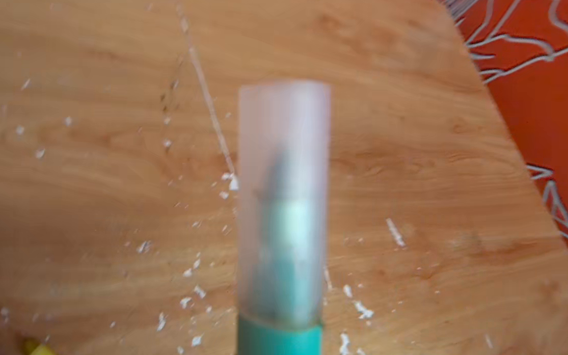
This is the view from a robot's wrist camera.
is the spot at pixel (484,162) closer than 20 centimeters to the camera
No.
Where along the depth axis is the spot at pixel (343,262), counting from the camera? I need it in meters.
0.294 meters.
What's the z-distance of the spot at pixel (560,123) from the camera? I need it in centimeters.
62.0 centimeters.
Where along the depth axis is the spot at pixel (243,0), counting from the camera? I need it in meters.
0.368 meters.
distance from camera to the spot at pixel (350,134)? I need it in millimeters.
371 millimeters.
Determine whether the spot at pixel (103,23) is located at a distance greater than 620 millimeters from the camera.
No.
